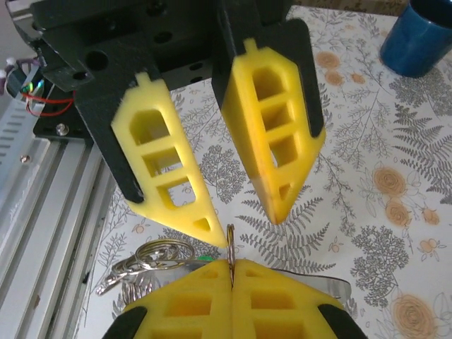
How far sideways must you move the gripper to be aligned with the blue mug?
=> 10.5in to the right
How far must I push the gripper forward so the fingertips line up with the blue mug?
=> ~13.6in
